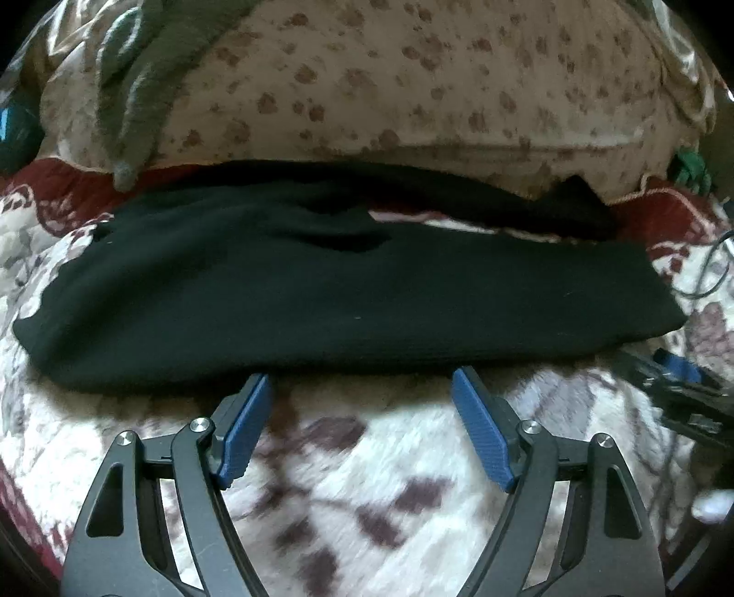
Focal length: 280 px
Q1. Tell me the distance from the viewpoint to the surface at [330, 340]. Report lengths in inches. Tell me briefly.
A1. The camera is separated from the surface at [330, 340] by 5.0 in.

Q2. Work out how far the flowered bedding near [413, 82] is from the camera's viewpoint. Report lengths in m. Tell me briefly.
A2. Looking through the camera, the flowered bedding near [413, 82] is about 0.266 m away.

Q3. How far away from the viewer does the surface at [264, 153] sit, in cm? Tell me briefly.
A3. The camera is separated from the surface at [264, 153] by 30.4 cm.

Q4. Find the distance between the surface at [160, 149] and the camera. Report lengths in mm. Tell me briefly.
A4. From the lens, the surface at [160, 149] is about 287 mm away.

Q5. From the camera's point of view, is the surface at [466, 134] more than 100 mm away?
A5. yes

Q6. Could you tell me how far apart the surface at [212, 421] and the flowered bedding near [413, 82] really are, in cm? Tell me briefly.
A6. distance from the surface at [212, 421] to the flowered bedding near [413, 82] is roughly 37.6 cm

